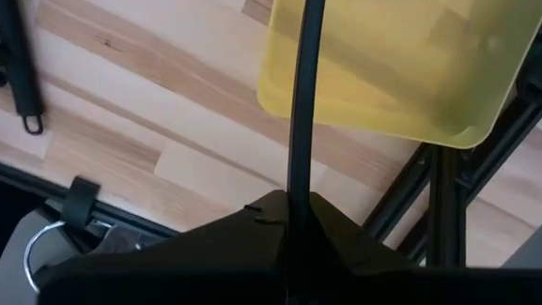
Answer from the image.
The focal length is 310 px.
Between the surface at <245, 114> and the tray @ <416, 58>, how far is it? Use a full sentence.
=> The real-world distance between the tray @ <416, 58> and the surface at <245, 114> is approximately 0.166 metres.
In the actual world, the surface at <139, 107> is how far from the handle @ <305, 85>? Use a full sentence.
=> The estimated distance from the handle @ <305, 85> to the surface at <139, 107> is 0.236 metres.
is the tray @ <416, 58> further away than 0.13 metres from cam
=> yes
Estimate, in the real 3D scene, the distance from the surface at <375, 160> to the surface at <541, 249>. Use a full sentence.
=> The 3D distance between the surface at <375, 160> and the surface at <541, 249> comes to 0.251 metres.
Determine whether the surface at <139, 107> or the handle @ <305, 85> is closer to the camera. Use a full sentence.
=> Of the two, the surface at <139, 107> and the handle @ <305, 85>, the one nearest the camera is the handle @ <305, 85>.
Judging from the image, how far is the surface at <207, 75> from the surface at <445, 68>? Use a full sentence.
=> Measured in 3D, the distance from the surface at <207, 75> to the surface at <445, 68> is 0.221 metres.
Am I right that the surface at <375, 160> is closer to the camera than the surface at <376, 247>, or not?
=> no
Figure out whether the surface at <445, 68> or the surface at <541, 249> is nearer the camera. Use a full sentence.
=> Comparing how far the surface at <541, 249> and the surface at <445, 68> are from the camera, the nearer is the surface at <445, 68>.
